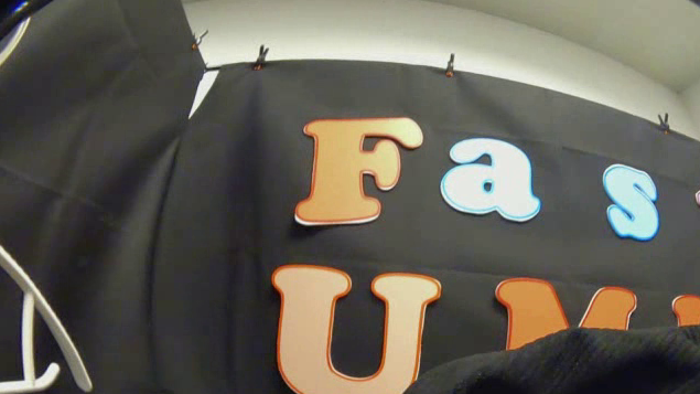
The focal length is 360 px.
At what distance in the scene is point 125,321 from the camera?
0.587 meters

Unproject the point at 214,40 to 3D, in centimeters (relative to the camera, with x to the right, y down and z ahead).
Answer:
(-66.6, -87.5, 144.2)

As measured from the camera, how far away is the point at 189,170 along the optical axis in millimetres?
815

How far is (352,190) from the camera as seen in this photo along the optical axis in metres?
0.749

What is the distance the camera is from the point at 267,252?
68.4cm

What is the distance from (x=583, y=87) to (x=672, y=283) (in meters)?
1.486

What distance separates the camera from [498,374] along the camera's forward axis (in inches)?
4.05

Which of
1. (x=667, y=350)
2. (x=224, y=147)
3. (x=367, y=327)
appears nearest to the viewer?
(x=667, y=350)

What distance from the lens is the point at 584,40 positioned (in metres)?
1.808

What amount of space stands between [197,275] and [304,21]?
148.0 cm

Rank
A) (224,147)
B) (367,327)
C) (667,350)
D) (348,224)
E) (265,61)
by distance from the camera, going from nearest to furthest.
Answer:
(667,350)
(367,327)
(348,224)
(224,147)
(265,61)

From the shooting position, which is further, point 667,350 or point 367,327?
point 367,327

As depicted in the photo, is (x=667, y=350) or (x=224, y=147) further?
(x=224, y=147)

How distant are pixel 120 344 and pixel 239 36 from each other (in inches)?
57.83

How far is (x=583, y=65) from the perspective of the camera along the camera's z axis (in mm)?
1699

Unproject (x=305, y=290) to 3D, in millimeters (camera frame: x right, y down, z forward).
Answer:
(-85, 191, 624)

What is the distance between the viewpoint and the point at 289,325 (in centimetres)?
59.7

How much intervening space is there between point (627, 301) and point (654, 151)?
0.543 m

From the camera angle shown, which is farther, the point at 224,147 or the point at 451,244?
the point at 224,147

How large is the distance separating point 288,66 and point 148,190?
621 mm

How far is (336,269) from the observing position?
65.0 centimetres

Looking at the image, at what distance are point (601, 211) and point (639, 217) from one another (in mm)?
109

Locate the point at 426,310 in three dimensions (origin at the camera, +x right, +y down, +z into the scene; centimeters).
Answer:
(13.5, 23.0, 59.0)
